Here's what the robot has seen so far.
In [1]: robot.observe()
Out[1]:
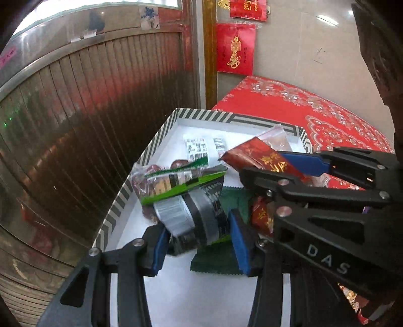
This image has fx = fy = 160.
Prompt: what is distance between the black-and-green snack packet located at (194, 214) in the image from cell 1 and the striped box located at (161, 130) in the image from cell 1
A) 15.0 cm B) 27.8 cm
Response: A

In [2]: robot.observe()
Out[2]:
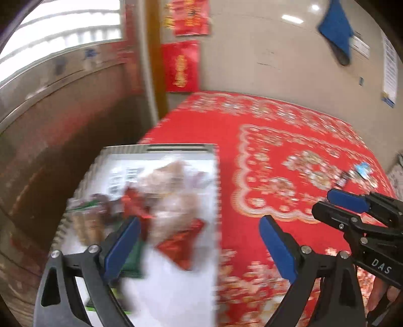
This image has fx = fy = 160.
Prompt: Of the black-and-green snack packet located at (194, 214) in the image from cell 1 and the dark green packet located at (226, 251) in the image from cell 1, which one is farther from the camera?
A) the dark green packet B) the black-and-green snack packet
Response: A

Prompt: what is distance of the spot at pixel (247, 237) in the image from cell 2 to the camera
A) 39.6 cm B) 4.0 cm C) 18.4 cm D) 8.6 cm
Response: C

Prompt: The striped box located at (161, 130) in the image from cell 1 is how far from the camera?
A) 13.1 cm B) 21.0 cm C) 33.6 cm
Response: B

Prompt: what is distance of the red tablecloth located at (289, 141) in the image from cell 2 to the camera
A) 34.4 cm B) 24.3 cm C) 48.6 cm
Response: A

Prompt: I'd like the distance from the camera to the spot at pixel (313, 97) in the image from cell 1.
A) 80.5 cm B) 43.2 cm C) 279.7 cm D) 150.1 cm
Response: B

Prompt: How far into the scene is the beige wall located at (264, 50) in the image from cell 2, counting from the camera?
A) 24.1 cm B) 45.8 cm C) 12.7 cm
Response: B

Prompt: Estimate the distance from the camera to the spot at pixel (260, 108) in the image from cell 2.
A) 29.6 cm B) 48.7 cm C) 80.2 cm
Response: B

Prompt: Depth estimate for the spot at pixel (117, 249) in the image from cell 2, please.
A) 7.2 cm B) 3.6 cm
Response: A

